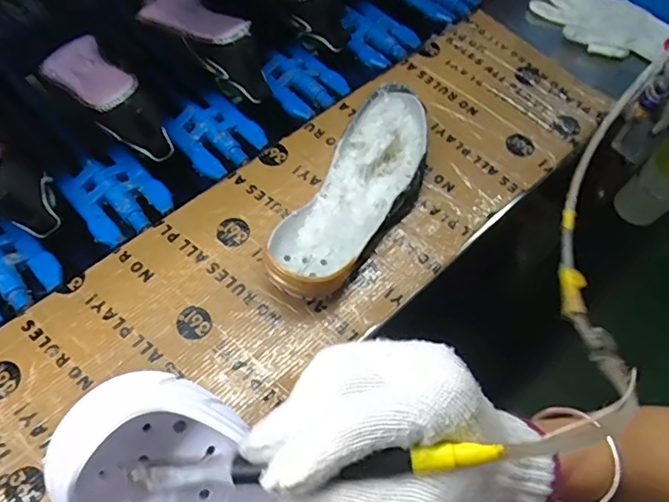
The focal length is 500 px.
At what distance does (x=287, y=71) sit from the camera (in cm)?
67.8

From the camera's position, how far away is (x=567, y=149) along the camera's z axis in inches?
23.85

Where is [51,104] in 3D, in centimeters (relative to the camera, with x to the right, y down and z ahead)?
(-36.7, -19.1, 65.5)

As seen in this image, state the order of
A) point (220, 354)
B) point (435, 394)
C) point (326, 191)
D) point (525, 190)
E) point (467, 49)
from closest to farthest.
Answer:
point (435, 394) < point (220, 354) < point (326, 191) < point (525, 190) < point (467, 49)

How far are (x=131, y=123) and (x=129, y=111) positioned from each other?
1.4 centimetres

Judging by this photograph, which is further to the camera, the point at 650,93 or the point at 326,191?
the point at 650,93

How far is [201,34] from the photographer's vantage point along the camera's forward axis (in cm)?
57.7

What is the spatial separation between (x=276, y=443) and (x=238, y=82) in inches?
19.54

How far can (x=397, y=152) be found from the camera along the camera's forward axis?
1.781ft

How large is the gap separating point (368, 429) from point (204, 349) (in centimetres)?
29.5

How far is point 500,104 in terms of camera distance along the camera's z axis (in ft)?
2.075

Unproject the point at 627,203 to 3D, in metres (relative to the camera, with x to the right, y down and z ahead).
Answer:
(0.432, -0.070, 0.743)

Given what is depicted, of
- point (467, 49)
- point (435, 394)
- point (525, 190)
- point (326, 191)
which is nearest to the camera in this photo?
point (435, 394)

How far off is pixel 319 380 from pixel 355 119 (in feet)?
1.203

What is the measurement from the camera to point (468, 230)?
0.543m

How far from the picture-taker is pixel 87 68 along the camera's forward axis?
577 mm

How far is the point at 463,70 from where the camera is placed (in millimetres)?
652

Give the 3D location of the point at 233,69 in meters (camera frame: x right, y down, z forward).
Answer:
(-0.120, -0.216, 0.601)

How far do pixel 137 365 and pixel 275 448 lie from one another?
0.282 m

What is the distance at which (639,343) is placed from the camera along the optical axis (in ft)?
3.487

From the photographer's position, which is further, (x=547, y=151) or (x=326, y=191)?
(x=547, y=151)

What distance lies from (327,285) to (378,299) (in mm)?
67

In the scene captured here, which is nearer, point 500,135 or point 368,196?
point 368,196
